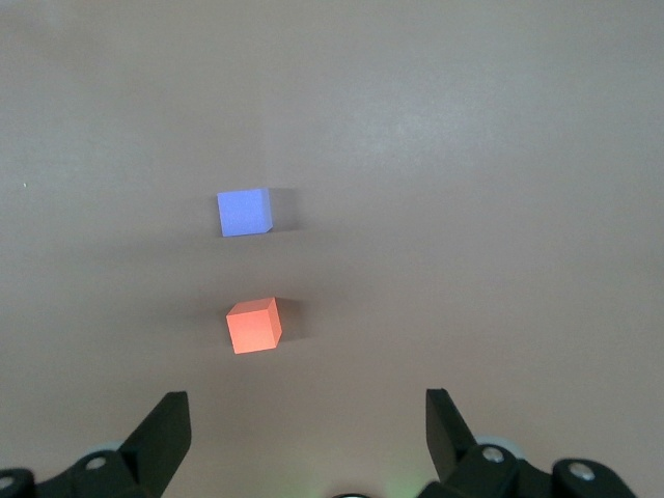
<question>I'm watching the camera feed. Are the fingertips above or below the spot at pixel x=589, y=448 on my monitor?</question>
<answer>above</answer>
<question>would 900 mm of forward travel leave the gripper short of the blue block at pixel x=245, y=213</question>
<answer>no</answer>
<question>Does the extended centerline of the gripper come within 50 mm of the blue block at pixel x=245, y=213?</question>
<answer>no</answer>
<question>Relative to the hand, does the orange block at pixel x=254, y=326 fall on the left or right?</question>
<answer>left</answer>
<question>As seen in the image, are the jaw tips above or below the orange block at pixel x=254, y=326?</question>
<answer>below</answer>
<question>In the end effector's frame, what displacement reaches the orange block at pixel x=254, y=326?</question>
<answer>left: 100 mm, down: 96 mm, forward: 405 mm</answer>
